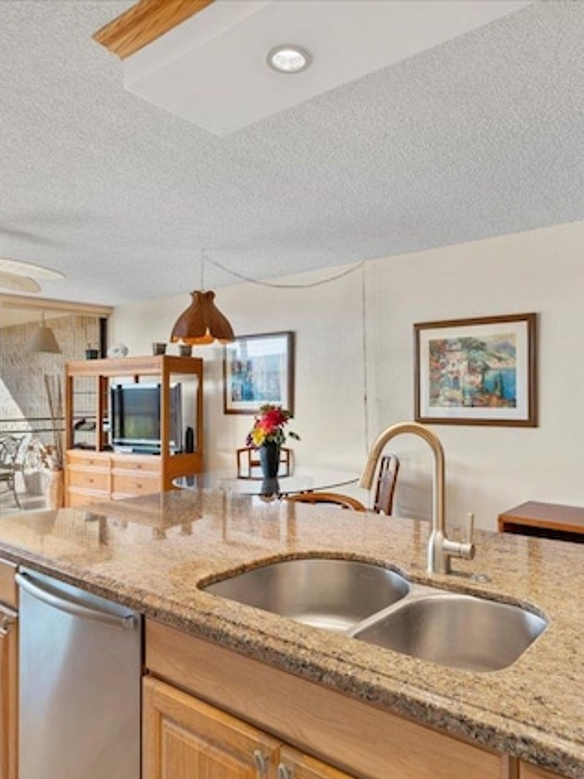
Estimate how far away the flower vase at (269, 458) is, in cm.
356.2
